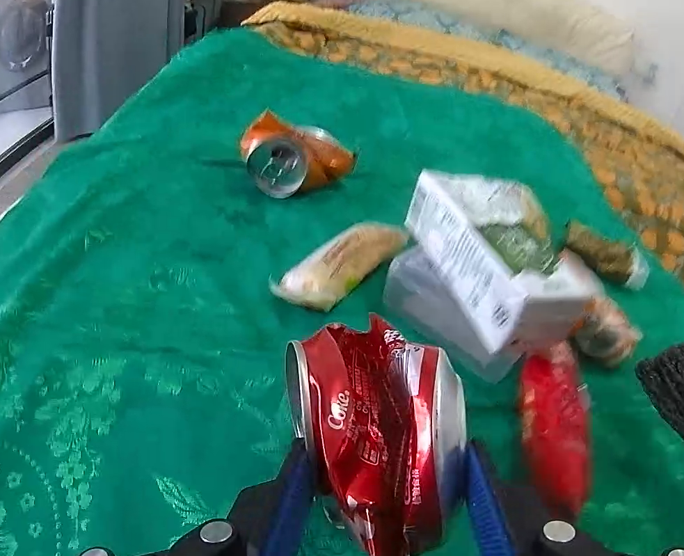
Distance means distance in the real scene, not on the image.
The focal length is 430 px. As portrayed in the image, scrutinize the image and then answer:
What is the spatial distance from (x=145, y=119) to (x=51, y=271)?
264mm

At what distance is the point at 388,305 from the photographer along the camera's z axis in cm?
25.9

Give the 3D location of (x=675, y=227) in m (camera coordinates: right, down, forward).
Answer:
(0.575, -0.116, 0.576)

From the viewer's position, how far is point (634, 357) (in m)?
0.27

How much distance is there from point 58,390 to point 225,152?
0.27 meters

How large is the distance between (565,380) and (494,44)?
205.7 cm

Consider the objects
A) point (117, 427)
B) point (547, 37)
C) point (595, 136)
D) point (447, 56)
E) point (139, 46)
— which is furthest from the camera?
point (547, 37)

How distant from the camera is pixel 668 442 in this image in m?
0.21

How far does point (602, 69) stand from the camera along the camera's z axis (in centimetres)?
190.7

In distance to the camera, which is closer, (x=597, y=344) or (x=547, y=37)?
(x=597, y=344)

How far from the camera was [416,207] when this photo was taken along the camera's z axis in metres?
0.26

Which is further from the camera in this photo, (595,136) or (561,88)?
(561,88)

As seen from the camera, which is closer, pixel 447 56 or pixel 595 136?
pixel 595 136

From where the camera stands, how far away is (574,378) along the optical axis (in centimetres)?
20.0

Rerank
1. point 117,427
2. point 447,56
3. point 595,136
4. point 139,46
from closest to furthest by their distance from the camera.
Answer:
point 117,427 → point 595,136 → point 447,56 → point 139,46

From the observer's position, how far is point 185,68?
519 mm

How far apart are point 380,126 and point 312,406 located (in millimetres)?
454

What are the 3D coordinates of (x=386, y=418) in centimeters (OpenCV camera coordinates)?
(1.1, 3.7, 10.7)

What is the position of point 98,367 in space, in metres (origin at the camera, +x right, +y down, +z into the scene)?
(-0.126, 0.040, 0.189)

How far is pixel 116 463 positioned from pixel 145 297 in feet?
0.34

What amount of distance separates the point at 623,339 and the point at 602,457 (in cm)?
9.1

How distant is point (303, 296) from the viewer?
0.24 meters

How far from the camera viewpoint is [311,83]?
59.0 cm
